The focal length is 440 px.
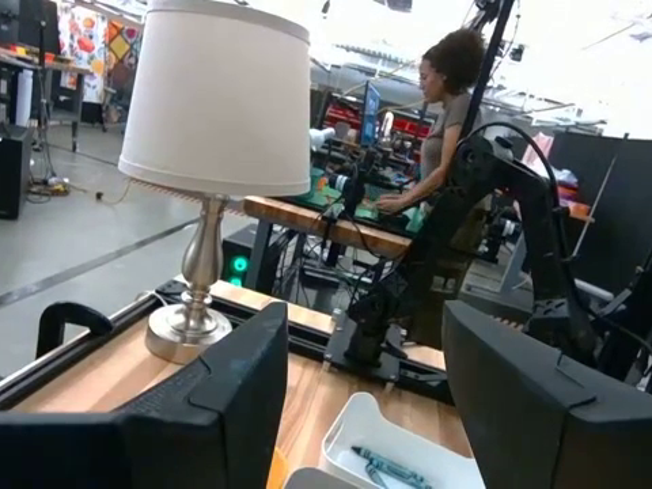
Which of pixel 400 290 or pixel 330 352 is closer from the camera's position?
pixel 400 290

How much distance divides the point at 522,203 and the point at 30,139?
3.820 m

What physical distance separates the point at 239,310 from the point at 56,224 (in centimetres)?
311.7

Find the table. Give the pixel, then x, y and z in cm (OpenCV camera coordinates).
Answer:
[326,226], at (0.3, -7.2, 175.3)

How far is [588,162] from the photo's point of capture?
12.434 ft

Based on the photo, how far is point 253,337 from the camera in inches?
3.28

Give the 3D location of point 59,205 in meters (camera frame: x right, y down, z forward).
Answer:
(-2.245, -0.325, 3.692)

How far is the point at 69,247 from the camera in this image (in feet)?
9.827

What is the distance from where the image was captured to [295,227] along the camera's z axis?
5.830 ft

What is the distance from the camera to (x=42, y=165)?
14.113 ft

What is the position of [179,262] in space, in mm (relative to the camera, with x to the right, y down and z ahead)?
(-1063, 134, 3208)

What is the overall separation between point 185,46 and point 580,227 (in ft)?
12.549

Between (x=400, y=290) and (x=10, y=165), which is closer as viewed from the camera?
(x=400, y=290)

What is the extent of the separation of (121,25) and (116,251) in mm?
3761

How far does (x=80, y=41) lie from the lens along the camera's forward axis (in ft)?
17.081

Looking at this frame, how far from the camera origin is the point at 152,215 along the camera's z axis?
13.285 ft

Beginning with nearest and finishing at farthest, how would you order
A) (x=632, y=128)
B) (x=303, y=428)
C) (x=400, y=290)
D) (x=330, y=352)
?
(x=303, y=428), (x=400, y=290), (x=330, y=352), (x=632, y=128)

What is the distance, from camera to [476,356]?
86 millimetres
